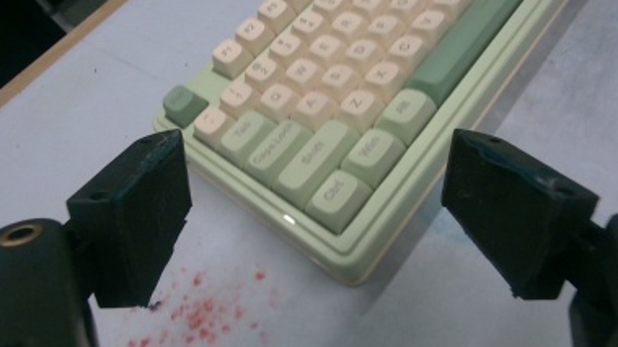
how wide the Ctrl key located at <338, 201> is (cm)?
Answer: I'd say 1.6 cm.
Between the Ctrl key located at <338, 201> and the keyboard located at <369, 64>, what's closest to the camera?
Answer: The Ctrl key.
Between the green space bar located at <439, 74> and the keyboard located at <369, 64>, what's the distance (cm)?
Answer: About 3.3 cm, straight-line.
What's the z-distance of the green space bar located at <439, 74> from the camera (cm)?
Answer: Around 15.0 cm.
